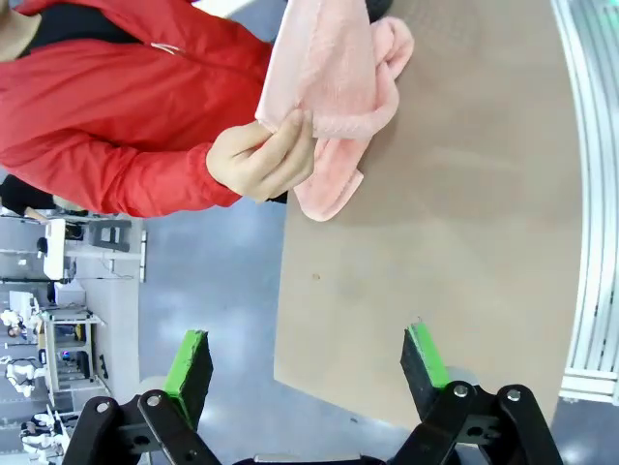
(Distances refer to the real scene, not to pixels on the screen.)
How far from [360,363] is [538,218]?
1.362ft

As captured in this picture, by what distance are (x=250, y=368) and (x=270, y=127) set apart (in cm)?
203.5

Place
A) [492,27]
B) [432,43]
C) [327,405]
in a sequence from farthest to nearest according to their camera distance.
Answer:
[327,405]
[432,43]
[492,27]

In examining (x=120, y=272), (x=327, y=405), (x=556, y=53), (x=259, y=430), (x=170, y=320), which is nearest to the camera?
(x=556, y=53)

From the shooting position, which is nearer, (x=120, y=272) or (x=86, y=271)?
(x=120, y=272)

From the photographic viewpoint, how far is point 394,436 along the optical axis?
1476 mm

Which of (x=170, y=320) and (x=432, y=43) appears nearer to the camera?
(x=432, y=43)

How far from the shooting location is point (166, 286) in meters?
2.83

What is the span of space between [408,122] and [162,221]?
109.97 inches

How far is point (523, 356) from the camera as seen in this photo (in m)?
0.46

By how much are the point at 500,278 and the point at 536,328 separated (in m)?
0.10

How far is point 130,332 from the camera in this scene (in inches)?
127.65

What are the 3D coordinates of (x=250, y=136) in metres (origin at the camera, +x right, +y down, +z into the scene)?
(-0.059, -0.105, 0.348)

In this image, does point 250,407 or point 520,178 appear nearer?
point 520,178

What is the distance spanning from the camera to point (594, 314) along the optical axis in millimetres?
487

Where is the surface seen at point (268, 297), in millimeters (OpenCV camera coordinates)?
(-238, 353, 2047)

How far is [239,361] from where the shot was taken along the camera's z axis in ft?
7.16

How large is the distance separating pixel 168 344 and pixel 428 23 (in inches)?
116.28

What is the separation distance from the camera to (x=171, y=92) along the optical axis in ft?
1.86

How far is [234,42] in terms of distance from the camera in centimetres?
65.9

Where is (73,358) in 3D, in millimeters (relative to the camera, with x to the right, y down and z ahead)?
(-3349, 1716, 3998)

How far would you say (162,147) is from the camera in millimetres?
605

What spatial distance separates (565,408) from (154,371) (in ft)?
10.49
